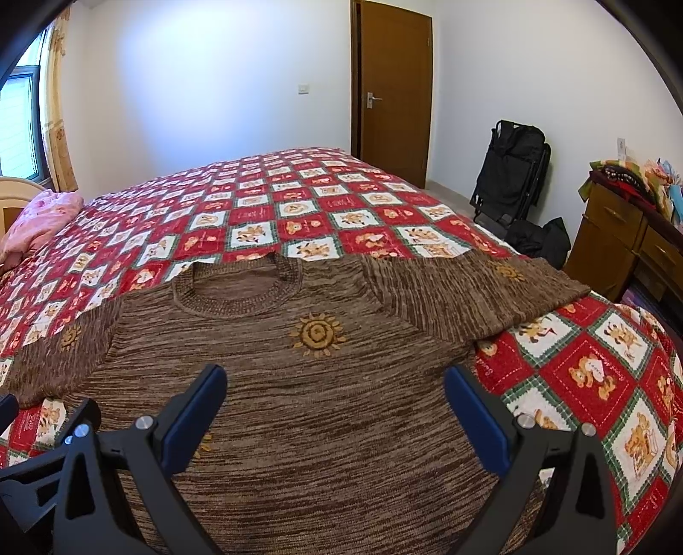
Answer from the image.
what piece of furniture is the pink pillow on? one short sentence The pink pillow is on the bed.
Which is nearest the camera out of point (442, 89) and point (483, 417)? Point (483, 417)
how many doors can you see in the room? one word One
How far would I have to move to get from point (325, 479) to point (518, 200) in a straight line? 189.0 cm
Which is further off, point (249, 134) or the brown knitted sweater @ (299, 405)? Point (249, 134)
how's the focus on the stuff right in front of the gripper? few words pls sharp and clear
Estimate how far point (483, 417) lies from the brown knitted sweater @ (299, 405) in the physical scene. 15.2 cm
